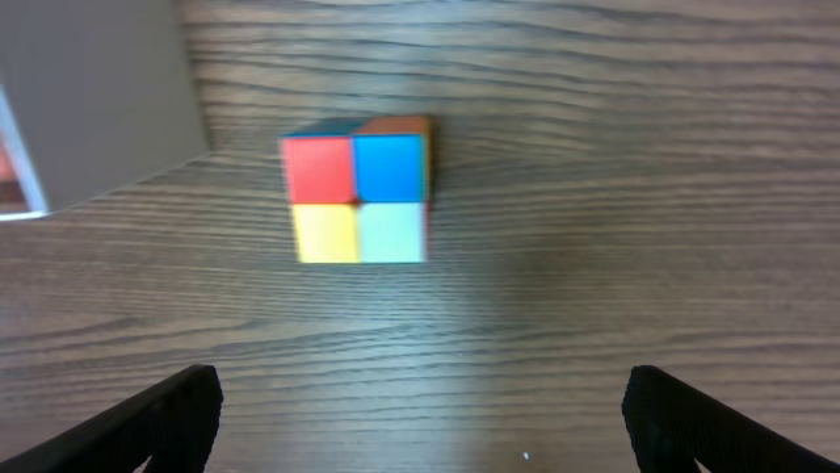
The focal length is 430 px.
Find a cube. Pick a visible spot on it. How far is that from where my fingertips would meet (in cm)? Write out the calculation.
Where the fingertips would meet: at (415, 391), depth ≈ 9.5 cm
Cube: at (391, 222), depth ≈ 15.8 cm
Forward = object depth - fingertip depth = 15.8 - 9.5 = 6.3 cm
Right of the fingertips ≈ -0.9 cm
Down from the fingertips ≈ -3.9 cm
Straight-line distance = √(forward² + right² + down²) = √(6.3² + (-0.9)² + (-3.9)²) = 7.5 cm
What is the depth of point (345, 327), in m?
0.24
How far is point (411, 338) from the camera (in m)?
0.24
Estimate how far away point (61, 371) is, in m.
0.26
